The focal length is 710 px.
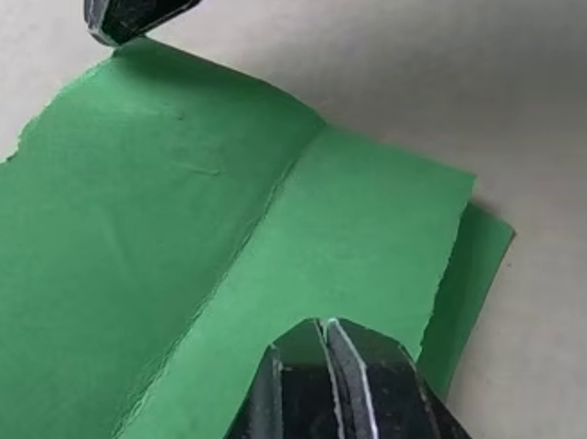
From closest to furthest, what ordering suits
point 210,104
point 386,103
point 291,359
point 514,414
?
point 291,359 < point 514,414 < point 210,104 < point 386,103

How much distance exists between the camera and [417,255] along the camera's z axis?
126mm

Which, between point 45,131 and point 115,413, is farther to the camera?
point 45,131

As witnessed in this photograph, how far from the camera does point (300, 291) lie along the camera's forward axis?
11.5cm

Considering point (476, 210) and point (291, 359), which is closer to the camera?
point (291, 359)

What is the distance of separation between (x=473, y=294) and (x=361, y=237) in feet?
0.08

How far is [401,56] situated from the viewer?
17.1cm

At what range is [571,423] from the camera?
117mm

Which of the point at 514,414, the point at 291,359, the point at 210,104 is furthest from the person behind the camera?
the point at 210,104

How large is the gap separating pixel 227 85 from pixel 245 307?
0.163 feet

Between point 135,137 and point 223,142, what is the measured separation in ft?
0.05

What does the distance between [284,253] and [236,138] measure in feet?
0.09

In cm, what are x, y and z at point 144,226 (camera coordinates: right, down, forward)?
(-2.5, 0.1, 12.1)

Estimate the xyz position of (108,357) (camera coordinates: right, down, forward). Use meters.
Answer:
(-0.028, 0.021, 0.104)

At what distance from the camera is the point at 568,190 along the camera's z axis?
15.0 cm

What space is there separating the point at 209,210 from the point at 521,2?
111 mm

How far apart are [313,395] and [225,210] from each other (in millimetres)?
60

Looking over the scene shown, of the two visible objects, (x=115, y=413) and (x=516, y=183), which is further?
(x=516, y=183)

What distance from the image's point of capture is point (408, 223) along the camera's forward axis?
0.430ft

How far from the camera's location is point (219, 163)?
132mm

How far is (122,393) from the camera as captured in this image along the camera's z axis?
0.330 feet

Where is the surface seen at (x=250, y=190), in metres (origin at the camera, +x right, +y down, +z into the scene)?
(-0.008, -0.005, 0.130)

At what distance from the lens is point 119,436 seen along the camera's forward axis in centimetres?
9.6
